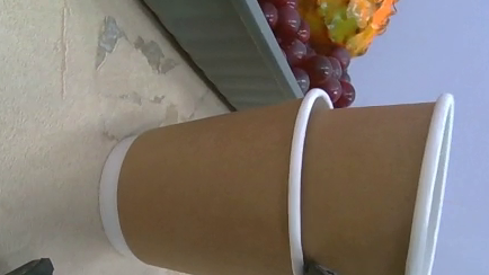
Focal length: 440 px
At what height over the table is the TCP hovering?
5.4 cm

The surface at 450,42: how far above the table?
15.4 cm

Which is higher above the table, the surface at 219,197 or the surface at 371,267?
the surface at 371,267

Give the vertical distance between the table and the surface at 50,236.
0.0 cm

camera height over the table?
12.9 cm

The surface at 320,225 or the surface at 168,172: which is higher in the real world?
the surface at 320,225

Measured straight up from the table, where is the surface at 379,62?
8.3 cm

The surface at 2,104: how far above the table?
0.0 cm

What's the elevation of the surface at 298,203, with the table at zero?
9.4 cm

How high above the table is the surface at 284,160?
8.8 cm

